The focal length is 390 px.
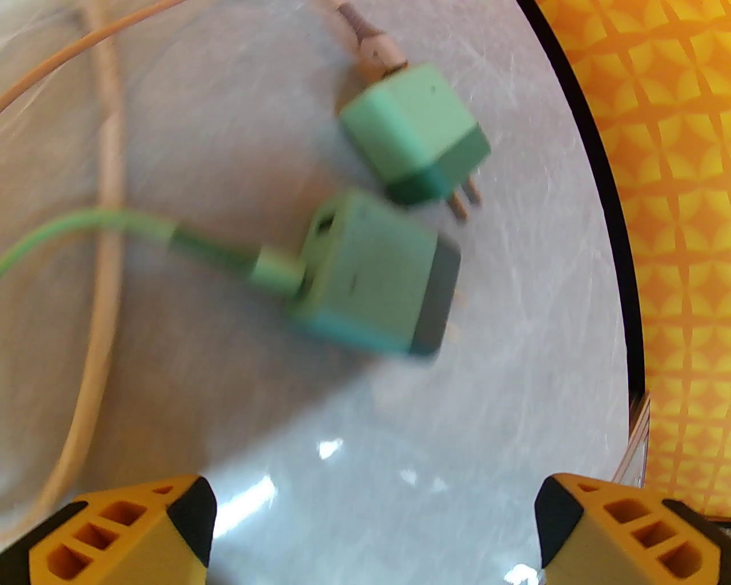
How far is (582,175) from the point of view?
0.803ft

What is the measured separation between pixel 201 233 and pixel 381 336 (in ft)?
0.20

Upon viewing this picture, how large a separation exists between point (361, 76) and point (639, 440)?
1.636ft

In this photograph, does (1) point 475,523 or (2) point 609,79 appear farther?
(2) point 609,79

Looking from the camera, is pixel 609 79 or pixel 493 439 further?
pixel 609 79

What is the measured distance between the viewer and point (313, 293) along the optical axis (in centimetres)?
9.9

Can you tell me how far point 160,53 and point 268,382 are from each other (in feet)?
0.39

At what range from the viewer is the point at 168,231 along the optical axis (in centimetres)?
9.5

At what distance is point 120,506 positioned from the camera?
0.211 feet

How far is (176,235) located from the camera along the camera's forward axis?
0.310 ft

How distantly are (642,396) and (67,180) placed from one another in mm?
559

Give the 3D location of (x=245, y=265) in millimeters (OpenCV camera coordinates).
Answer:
(-31, -10, 96)

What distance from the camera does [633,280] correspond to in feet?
1.12

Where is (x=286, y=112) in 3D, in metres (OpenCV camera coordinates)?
(-0.027, -0.066, 0.118)

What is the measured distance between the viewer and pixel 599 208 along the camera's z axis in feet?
0.86

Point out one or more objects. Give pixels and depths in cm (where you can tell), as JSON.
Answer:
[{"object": "green cable", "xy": [85, 225]}, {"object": "table", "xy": [513, 372], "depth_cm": 18.8}, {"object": "thin tan lead", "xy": [372, 48], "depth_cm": 12.3}, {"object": "green plug", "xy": [372, 274], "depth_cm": 10.5}]

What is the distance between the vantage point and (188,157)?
10.1 cm

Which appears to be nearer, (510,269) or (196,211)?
(196,211)
